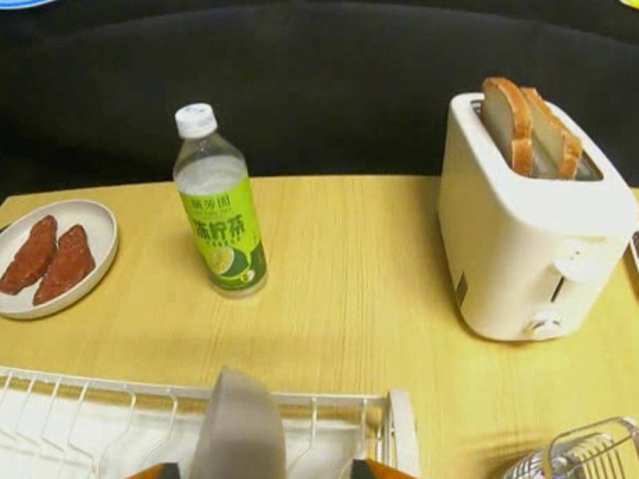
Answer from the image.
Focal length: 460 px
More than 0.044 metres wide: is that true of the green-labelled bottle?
Yes.
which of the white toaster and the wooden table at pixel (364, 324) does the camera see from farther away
The wooden table.
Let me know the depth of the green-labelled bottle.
About 0.36 metres.
